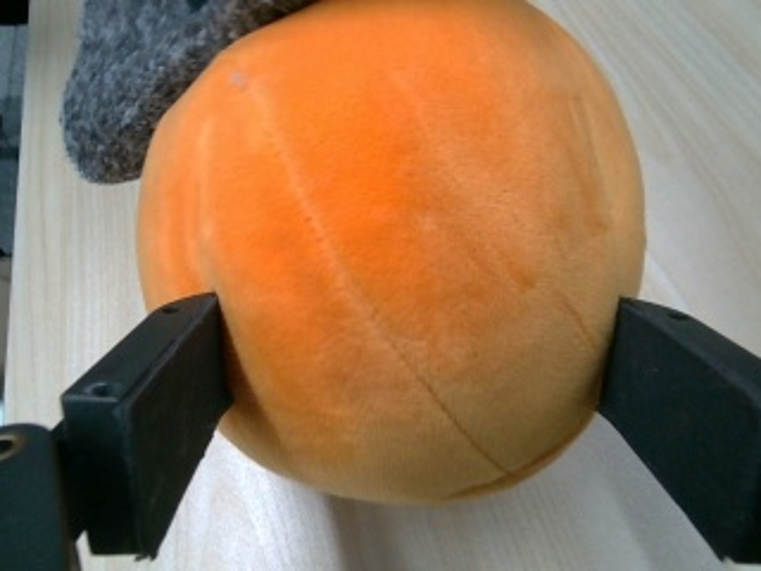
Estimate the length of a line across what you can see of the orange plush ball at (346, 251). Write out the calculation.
Actual size ≈ 9.2 cm
Edge pixels: (139, 251), (640, 251)
Size in pixels = 640 - 139 = 501 px
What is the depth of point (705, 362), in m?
0.07
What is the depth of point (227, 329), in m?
0.09
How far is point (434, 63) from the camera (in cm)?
7.8
